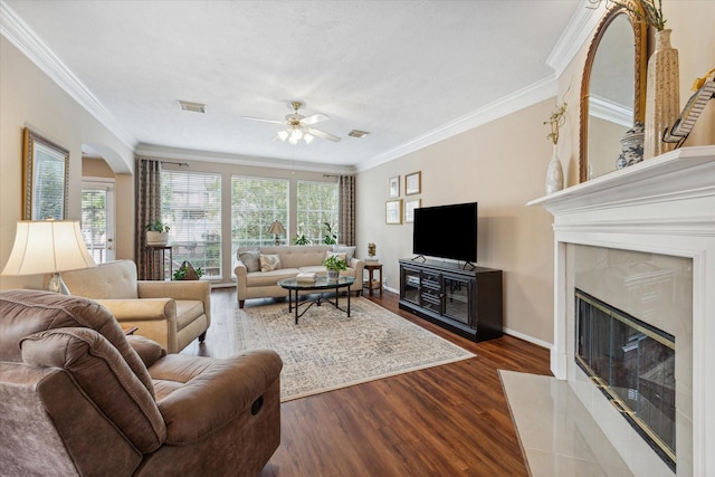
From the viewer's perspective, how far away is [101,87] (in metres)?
3.16

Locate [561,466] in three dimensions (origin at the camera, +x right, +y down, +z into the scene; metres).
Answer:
(1.03, 1.15, 1.53)

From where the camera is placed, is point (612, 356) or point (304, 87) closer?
point (612, 356)

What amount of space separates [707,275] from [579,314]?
136 cm

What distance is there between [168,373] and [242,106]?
3.10 m

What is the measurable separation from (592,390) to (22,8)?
440 cm

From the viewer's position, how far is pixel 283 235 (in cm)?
671

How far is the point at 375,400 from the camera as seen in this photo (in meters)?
2.17

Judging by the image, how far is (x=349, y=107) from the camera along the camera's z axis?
3684 millimetres

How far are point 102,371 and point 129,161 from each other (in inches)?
215

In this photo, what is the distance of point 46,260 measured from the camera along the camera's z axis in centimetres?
182

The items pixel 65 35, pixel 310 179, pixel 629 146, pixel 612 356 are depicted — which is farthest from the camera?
pixel 310 179

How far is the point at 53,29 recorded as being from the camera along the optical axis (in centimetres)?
222

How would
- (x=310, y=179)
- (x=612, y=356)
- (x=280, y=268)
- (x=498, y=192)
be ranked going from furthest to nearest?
(x=310, y=179)
(x=280, y=268)
(x=498, y=192)
(x=612, y=356)

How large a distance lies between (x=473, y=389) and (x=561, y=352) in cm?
75

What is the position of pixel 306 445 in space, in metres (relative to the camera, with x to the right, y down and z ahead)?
(-0.29, 1.17, 1.73)

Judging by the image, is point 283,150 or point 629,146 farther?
point 283,150

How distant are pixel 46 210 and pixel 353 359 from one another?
9.67 ft

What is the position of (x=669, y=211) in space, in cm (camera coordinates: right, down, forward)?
(112, -10, 109)

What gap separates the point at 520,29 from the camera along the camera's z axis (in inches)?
86.5

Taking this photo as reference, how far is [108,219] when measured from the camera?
18.2 ft

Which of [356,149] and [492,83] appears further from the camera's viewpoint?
[356,149]

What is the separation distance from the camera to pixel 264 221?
21.5 ft
